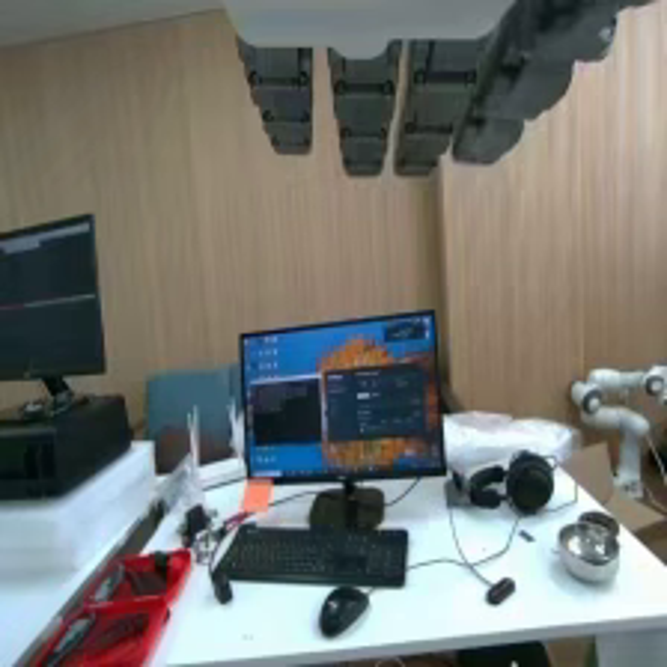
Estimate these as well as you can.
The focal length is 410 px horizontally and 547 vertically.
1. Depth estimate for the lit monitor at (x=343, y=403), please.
~1105 mm
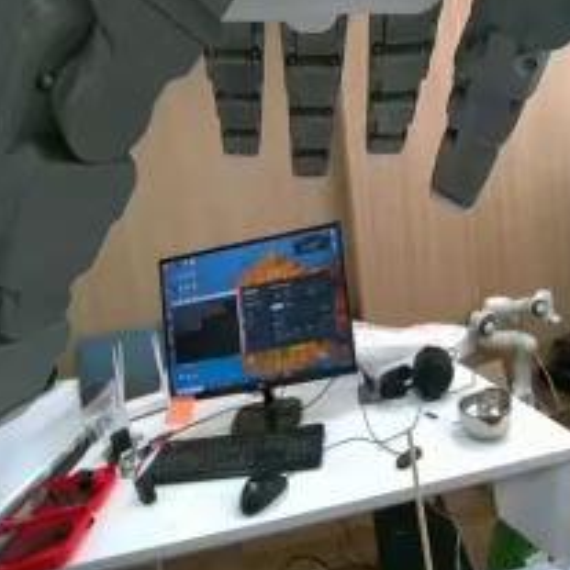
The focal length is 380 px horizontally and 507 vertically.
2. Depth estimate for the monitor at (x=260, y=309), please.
~1092 mm
